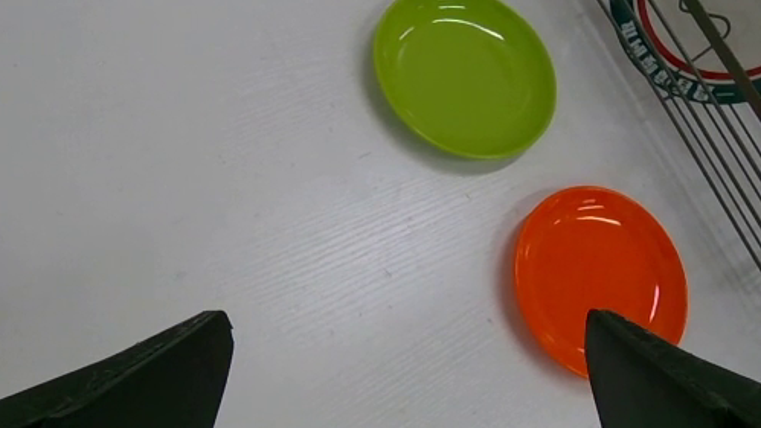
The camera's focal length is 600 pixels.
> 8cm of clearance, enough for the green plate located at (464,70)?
no
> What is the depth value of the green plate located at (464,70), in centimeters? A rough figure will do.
Approximately 47cm.
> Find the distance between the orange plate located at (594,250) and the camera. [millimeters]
Approximately 460mm.
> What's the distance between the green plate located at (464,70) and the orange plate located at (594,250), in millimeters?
About 173mm apart.
